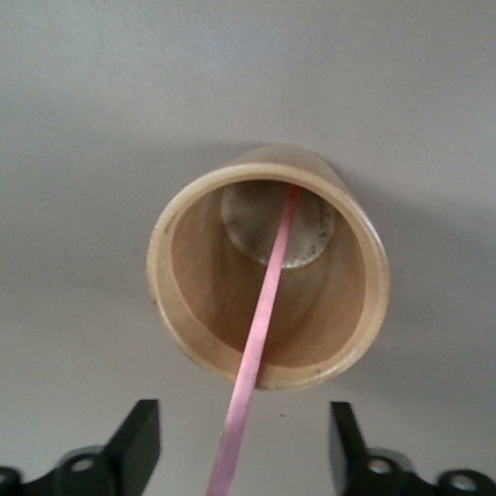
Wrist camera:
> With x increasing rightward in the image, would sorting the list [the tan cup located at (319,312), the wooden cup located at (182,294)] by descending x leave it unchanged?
Yes.
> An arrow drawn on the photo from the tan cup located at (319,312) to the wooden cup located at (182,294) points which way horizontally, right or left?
Left.
